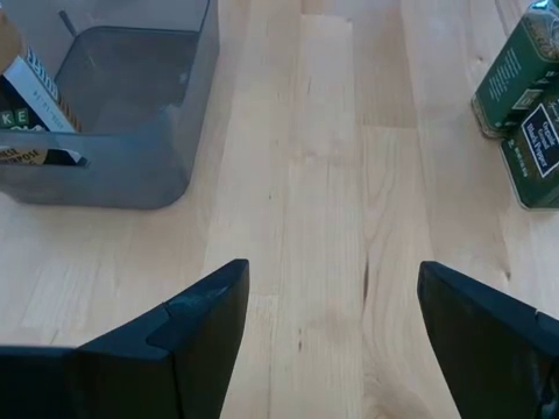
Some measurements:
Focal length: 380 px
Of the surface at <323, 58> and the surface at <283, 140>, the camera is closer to the surface at <283, 140>.
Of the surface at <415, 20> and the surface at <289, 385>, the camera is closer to the surface at <289, 385>.
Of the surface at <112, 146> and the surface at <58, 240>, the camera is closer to the surface at <112, 146>.
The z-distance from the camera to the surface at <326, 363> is 205 mm.
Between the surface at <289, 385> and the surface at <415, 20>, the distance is 338 mm.
